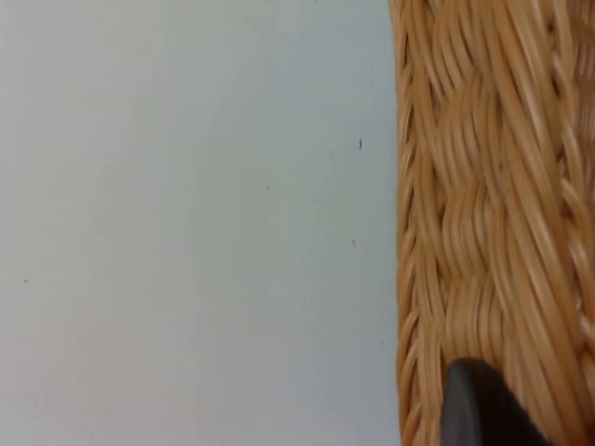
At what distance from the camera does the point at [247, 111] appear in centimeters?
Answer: Roughly 29.9 cm.
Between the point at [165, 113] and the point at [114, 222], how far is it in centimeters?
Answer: Close to 5.9 cm.
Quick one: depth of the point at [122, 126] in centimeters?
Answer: That's 26.3 cm.
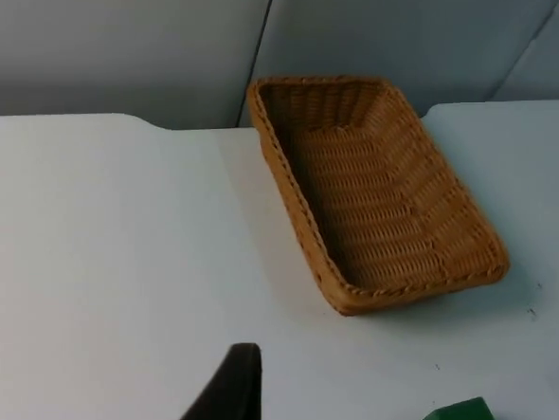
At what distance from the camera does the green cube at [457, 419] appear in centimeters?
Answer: Roughly 45.9 cm.
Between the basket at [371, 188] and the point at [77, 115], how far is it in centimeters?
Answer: Close to 34.1 cm.
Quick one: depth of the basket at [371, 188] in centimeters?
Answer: That's 68.0 cm.
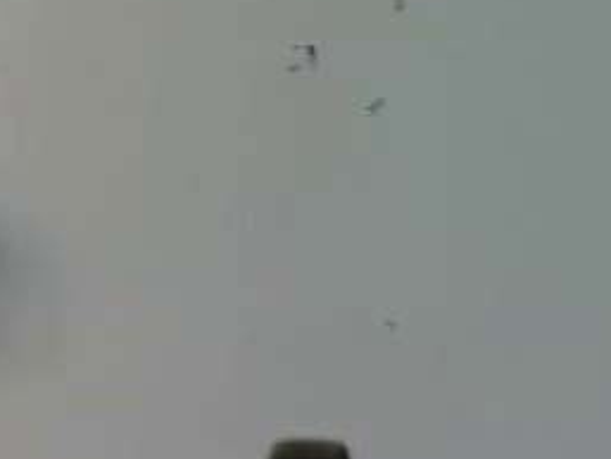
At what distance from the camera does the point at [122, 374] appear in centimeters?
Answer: Roughly 46.1 cm.
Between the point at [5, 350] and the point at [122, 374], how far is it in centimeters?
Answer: Close to 3.9 cm.
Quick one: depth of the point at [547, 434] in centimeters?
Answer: That's 43.4 cm.
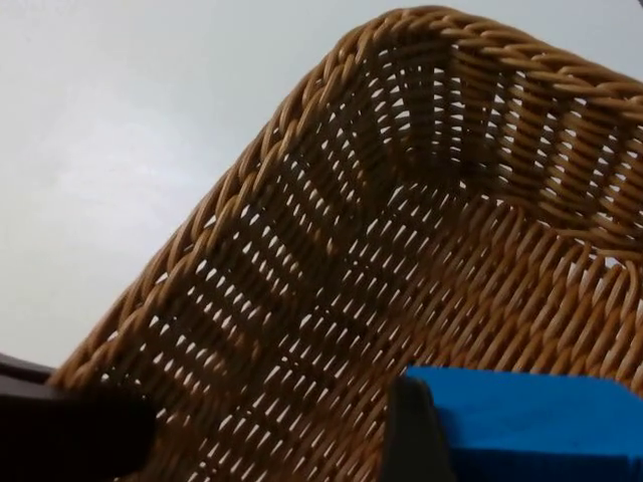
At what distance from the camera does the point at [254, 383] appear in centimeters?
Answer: Roughly 25.0 cm.
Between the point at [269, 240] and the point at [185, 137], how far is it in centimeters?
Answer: Close to 25.0 cm.
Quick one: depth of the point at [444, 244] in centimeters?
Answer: That's 27.8 cm.
